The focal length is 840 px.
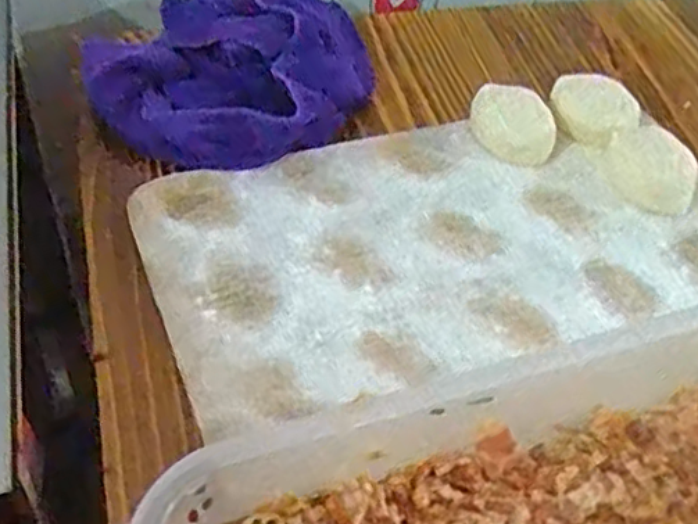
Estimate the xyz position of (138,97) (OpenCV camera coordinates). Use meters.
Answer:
(-0.149, -0.115, 0.588)

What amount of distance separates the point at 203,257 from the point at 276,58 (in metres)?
0.168

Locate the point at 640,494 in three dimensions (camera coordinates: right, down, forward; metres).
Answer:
(0.129, 0.104, 0.374)

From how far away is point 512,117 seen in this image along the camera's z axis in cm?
60.5

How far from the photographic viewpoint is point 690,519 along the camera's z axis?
0.364 metres

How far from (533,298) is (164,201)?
247 mm

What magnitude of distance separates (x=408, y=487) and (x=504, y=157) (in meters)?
0.319

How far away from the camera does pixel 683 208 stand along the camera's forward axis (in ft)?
1.920

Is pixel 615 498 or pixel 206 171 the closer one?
pixel 615 498

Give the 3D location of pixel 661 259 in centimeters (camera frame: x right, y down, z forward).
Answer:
(20.6, -0.1, 56.3)

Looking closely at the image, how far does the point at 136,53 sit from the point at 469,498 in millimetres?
411

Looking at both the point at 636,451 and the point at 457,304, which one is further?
the point at 457,304

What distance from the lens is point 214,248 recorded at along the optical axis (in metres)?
0.527

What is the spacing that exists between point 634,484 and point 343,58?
0.384 metres

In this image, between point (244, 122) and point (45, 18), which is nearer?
point (244, 122)

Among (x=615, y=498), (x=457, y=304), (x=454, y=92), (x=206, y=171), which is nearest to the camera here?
(x=615, y=498)

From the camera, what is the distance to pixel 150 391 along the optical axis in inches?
17.97

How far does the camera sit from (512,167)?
60.1 centimetres

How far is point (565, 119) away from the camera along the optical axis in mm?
618

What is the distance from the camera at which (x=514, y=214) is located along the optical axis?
0.576 metres

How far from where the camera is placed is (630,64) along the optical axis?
725 mm

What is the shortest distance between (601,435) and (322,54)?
35.1 centimetres

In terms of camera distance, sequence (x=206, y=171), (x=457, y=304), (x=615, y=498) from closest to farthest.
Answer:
(x=615, y=498)
(x=457, y=304)
(x=206, y=171)
